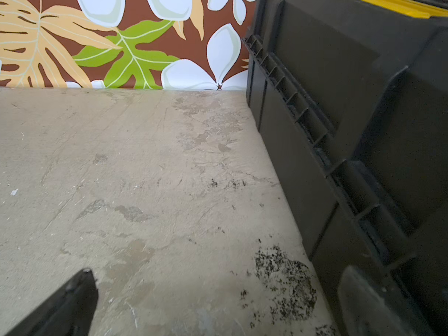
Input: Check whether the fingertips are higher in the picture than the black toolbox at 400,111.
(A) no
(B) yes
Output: A
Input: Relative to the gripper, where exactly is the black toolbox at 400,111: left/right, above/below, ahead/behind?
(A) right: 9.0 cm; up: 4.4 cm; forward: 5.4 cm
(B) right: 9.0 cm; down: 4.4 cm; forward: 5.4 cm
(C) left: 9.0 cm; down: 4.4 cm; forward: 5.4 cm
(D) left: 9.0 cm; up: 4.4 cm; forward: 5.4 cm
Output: A
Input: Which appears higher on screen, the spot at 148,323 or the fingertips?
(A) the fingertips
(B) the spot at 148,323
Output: A
